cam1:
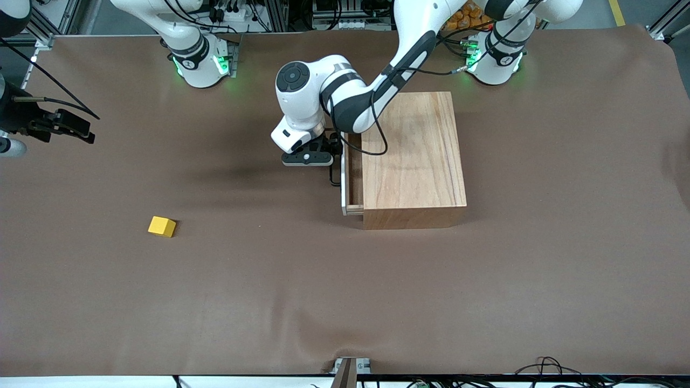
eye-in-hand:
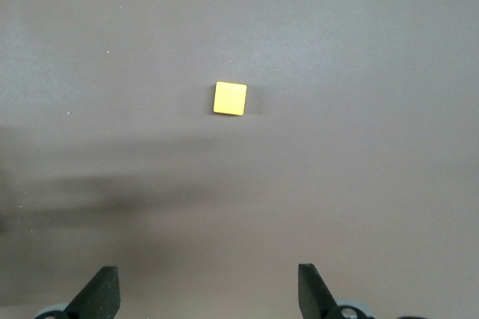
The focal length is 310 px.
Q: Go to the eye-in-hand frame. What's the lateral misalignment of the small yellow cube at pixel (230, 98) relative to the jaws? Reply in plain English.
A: Roughly 1.7 centimetres right for the small yellow cube at pixel (230, 98).
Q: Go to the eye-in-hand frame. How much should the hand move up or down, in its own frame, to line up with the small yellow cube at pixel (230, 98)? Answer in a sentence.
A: Shift 11.9 centimetres up to line up.
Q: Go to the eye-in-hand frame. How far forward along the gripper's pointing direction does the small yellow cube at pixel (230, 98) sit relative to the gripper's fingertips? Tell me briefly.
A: 37.1 centimetres along the approach axis.
